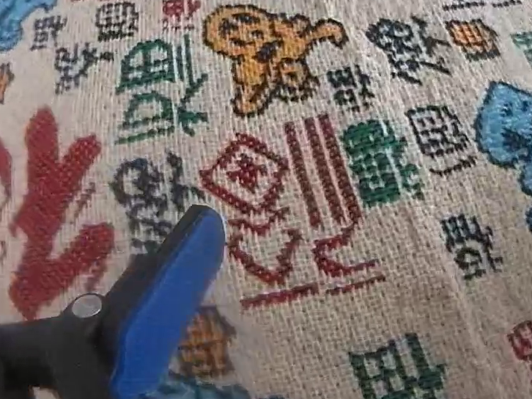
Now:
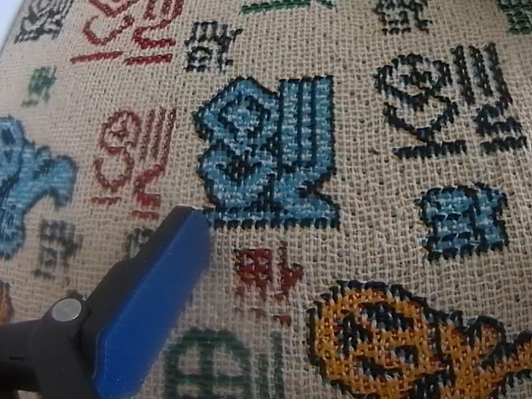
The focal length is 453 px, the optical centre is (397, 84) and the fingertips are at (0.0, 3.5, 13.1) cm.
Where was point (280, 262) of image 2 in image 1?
[188, 2]
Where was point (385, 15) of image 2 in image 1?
out of view
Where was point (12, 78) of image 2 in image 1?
out of view
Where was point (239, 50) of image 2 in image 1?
out of view
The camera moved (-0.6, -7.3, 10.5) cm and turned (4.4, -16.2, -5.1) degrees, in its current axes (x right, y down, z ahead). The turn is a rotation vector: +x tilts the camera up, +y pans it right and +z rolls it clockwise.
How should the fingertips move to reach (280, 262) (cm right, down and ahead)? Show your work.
In image 1: (188, 2)
Lens distortion: too large to triangulate
Depth ≈ 10.6 cm
Right of the camera ≈ -3.0 cm
Down from the camera ≈ 4.5 cm
From the fingertips = (right, down, depth) - fingertips = (-3.0, 4.5, 10.6) - (0.0, 3.5, 13.1) = (-3.0, 1.0, -2.5) cm
Between the fingers? maybe
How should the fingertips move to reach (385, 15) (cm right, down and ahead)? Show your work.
In image 1: out of view, so can't triangulate
Depth ≈ 15.8 cm
Right of the camera = (x - centre x) · depth / focal length = (385 - 397) · 15.8 / 453 = -0.4 cm
Down from the camera = (y - centre y) · depth / focal length = (15 - 84) · 15.8 / 453 = -2.4 cm
From the fingertips = (right, down, depth) - fingertips = (-0.4, -2.4, 15.8) - (0.0, 3.5, 13.1) = (-0.4, -5.9, 2.7) cm
Between the fingers? no
